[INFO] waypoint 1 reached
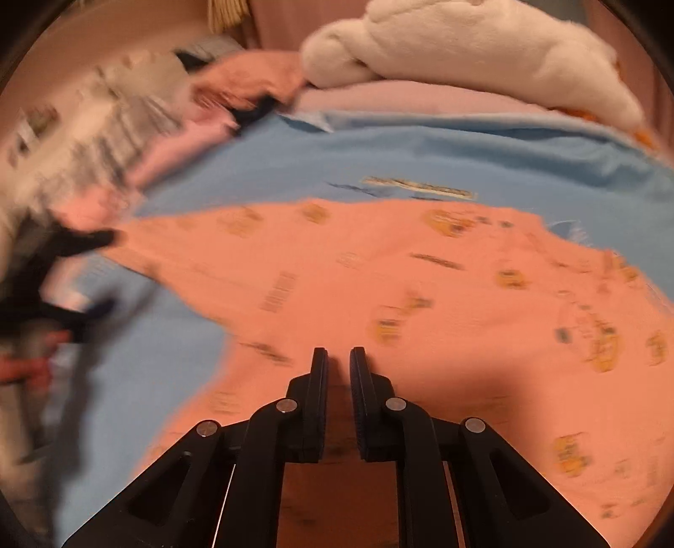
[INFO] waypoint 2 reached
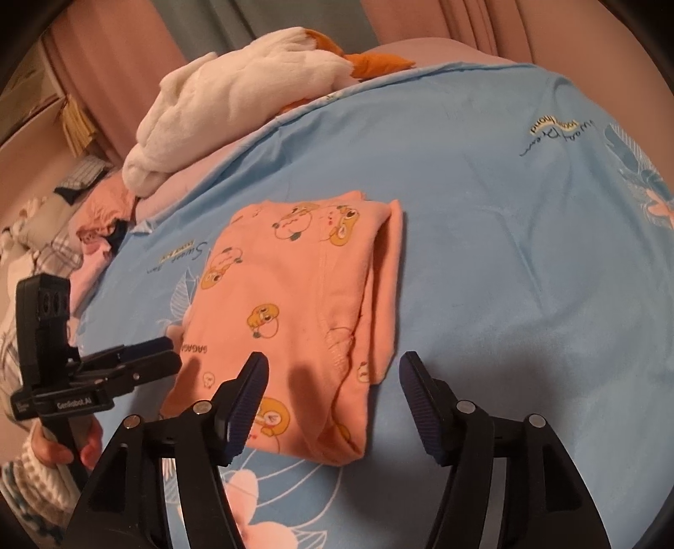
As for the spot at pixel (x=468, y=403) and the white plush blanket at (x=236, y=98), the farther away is the white plush blanket at (x=236, y=98).
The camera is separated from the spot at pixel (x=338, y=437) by 0.119 m.
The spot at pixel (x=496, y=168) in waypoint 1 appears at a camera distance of 0.226 m.
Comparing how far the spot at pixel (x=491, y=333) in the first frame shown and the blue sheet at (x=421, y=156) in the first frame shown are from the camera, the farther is the blue sheet at (x=421, y=156) in the first frame shown.
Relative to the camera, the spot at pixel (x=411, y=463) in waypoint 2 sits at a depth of 0.112 m.
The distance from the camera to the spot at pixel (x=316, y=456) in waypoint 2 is 0.114 m.
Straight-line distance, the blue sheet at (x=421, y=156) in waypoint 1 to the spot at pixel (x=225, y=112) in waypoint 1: 0.449 m.
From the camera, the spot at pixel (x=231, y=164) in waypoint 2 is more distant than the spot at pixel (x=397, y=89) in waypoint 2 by 0.082 m.
